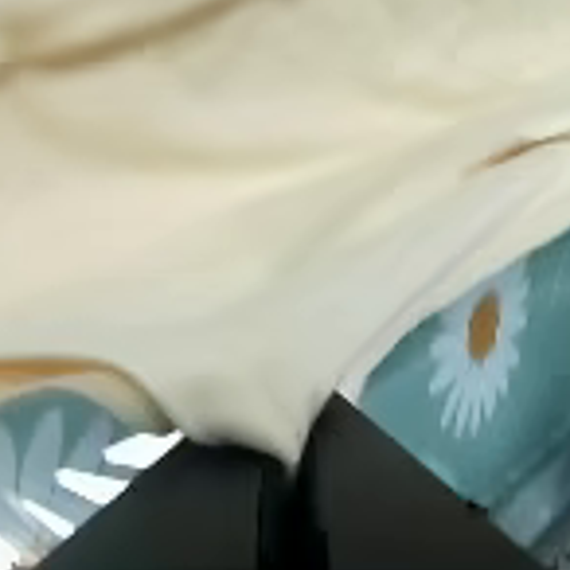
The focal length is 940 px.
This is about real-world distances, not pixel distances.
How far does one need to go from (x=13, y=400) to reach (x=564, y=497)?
0.496 meters

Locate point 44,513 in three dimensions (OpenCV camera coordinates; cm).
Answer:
(-7.3, 7.0, 28.9)

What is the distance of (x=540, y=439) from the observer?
23.96 inches

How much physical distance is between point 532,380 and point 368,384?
19.1 centimetres

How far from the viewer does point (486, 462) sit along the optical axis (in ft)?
1.792

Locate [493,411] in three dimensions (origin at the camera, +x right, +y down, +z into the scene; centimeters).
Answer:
(12.1, 7.4, 54.3)

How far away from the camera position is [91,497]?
0.992ft

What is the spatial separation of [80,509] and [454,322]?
244mm

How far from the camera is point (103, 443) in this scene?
301 millimetres

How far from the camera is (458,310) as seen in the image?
1.591ft

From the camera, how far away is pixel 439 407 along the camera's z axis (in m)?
0.487

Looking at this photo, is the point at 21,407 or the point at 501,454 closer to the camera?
the point at 21,407

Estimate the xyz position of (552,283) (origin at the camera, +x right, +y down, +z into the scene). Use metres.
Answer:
(0.165, -0.001, 0.576)

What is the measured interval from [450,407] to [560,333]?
5.58 inches

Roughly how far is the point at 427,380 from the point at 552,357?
16.1 centimetres

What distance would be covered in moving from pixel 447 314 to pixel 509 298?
72 millimetres

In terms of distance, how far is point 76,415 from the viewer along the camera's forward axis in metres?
0.290

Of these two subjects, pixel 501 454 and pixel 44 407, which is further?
pixel 501 454

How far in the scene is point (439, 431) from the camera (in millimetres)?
492

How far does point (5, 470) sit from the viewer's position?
0.274 m
